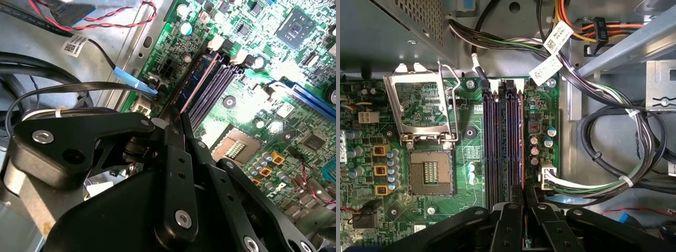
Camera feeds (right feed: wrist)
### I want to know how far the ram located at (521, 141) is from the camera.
17.8 centimeters

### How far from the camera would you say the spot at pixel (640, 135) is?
15.1 centimeters

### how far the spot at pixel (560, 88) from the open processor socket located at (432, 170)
14.1 centimeters

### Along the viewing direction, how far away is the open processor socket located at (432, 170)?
19.2 centimeters

